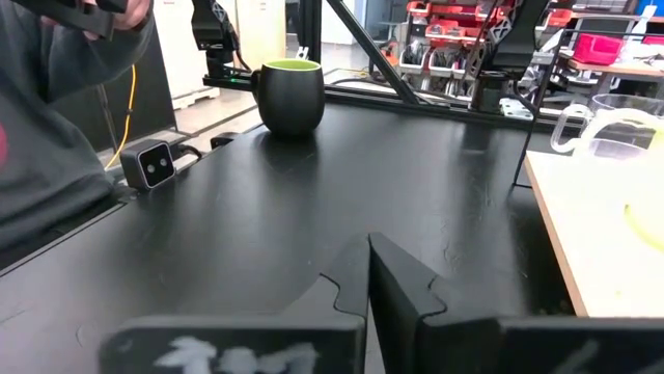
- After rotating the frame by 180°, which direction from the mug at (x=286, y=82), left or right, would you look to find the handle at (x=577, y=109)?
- left
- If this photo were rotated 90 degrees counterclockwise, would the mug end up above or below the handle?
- below
